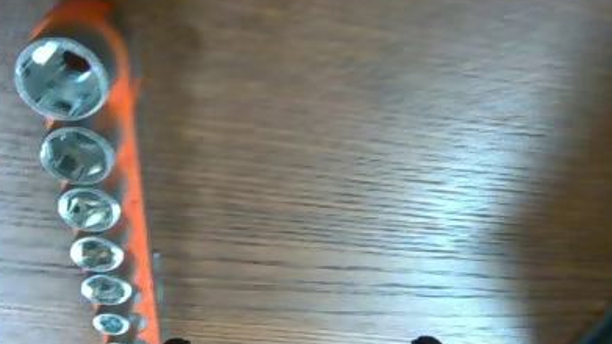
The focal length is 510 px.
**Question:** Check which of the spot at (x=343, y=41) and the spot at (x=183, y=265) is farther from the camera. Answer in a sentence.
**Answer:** Comparing the spot at (x=183, y=265) and the spot at (x=343, y=41), the more distant object is the spot at (x=183, y=265).

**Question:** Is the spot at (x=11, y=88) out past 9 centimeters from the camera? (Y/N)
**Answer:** Y

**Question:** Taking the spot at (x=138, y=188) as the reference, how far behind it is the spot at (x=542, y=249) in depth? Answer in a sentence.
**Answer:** In this image, the spot at (x=542, y=249) is behind the spot at (x=138, y=188) by roughly 2.5 centimeters.

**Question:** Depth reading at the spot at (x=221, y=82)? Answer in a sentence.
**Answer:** Along the camera's viewing axis, the spot at (x=221, y=82) is 11.6 centimeters out.

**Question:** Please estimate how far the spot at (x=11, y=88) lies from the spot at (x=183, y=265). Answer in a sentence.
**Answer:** The direct distance between the spot at (x=11, y=88) and the spot at (x=183, y=265) works out to 6.5 centimeters.

